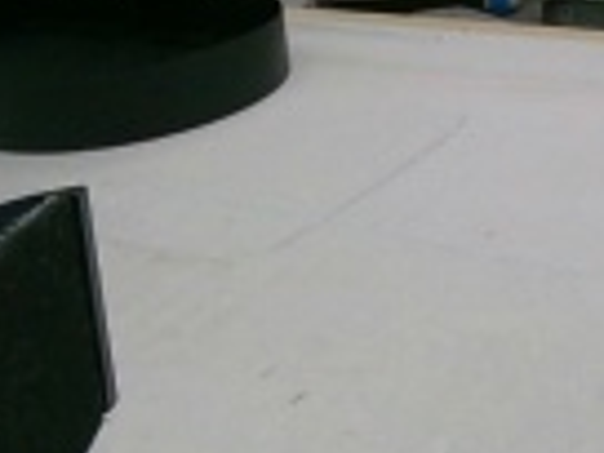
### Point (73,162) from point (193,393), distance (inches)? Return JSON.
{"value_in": 7.1}

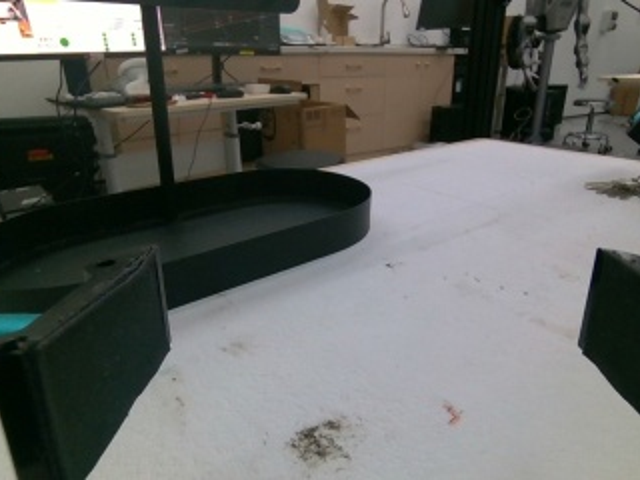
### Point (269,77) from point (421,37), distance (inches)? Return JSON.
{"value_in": 58.1}

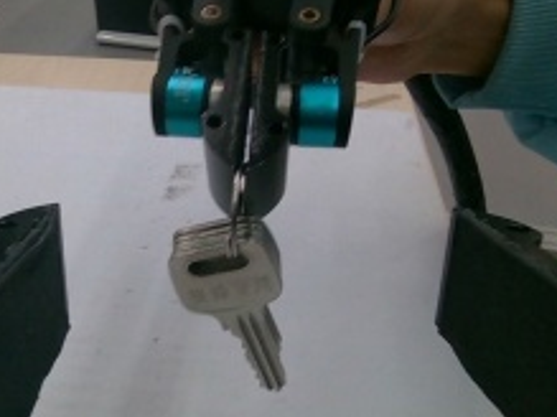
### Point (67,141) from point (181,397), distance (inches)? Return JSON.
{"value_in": 11.2}

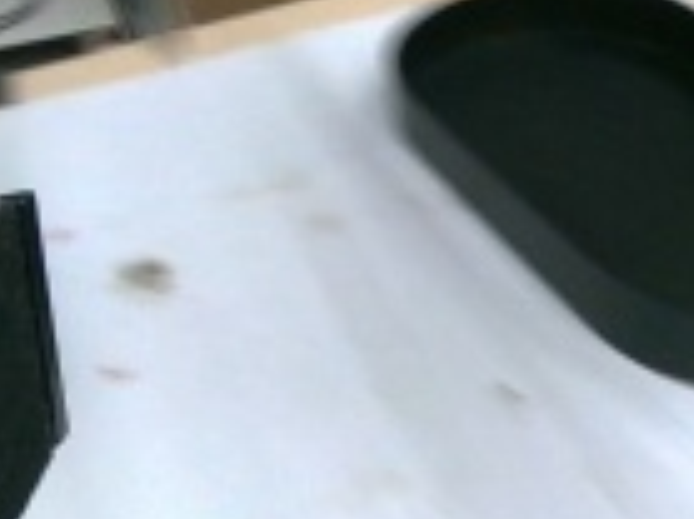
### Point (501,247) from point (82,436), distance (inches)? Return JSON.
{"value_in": 6.6}

